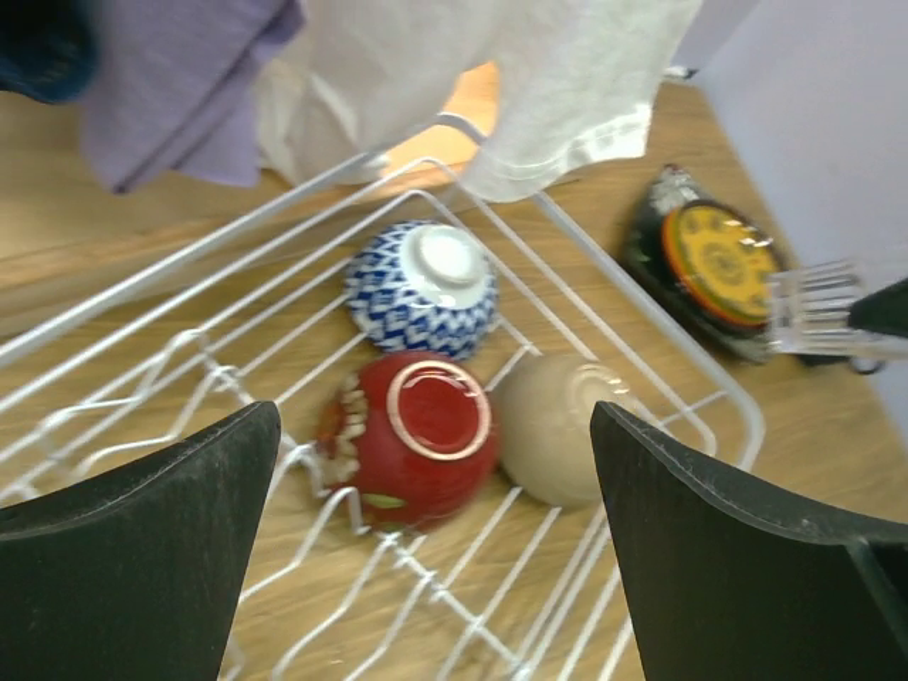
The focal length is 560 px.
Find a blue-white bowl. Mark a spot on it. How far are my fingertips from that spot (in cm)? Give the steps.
Where the fingertips would meet: at (433, 417), depth ~ 14.9 cm
Blue-white bowl: at (420, 287), depth ~ 36.4 cm
Forward = object depth - fingertip depth = 36.4 - 14.9 = 21.5 cm
Right of the fingertips ~ -1.8 cm
Down from the fingertips ~ -5.8 cm
Total distance = sqrt(forward**2 + right**2 + down**2) = sqrt(21.5**2 + (-1.8)**2 + (-5.8)**2) = 22.3 cm
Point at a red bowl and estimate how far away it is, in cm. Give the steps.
Location: (407, 429)
Edge pixels: (345, 382), (472, 496)
Size in the image = sqrt((472 - 345)**2 + (496 - 382)**2) = 171 px
Actual size ~ 9.7 cm
Distance = focal length * actual size / size in the image = 560 * 9.7 / 171 = 31.8 cm
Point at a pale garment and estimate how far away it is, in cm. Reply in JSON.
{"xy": [373, 67], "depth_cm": 29.8}
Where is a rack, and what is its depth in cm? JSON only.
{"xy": [508, 595], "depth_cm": 36.8}
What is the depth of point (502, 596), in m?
0.37
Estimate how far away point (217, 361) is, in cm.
35.5
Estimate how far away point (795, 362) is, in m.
0.62
